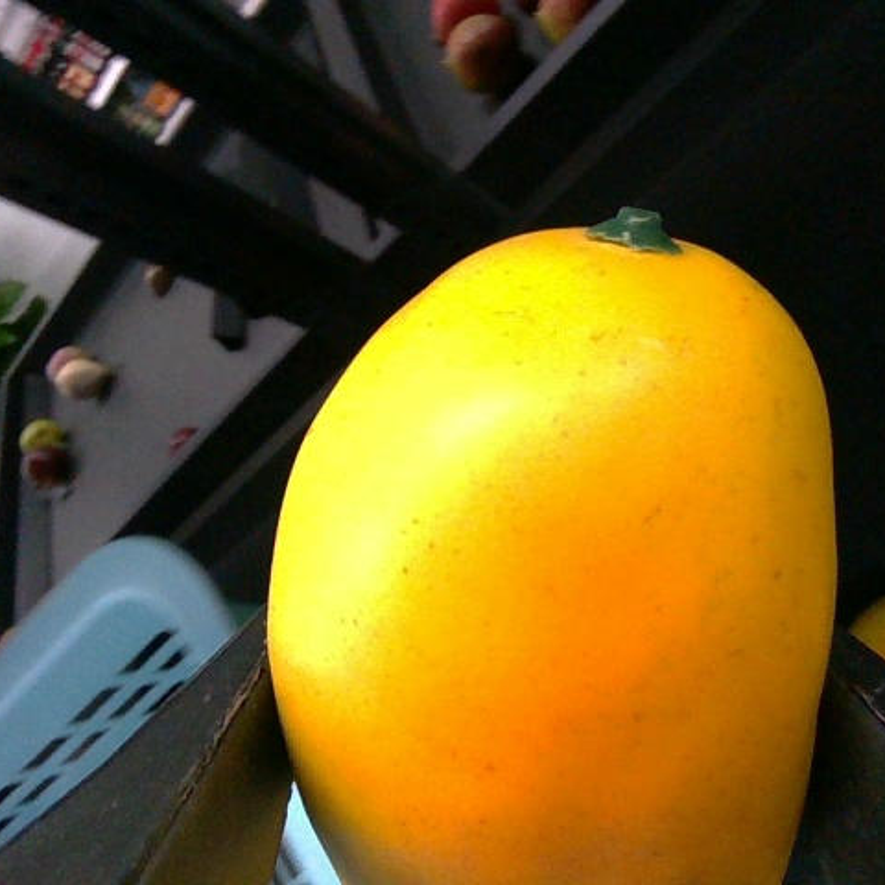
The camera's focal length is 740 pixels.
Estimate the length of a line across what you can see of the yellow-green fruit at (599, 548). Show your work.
Actual size ≈ 5.6 cm
Edges: (275, 548), (834, 548)
Apparent size = 834 − 275 = 559 px
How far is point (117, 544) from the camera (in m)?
0.210
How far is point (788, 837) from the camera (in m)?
0.081
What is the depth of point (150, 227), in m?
0.584
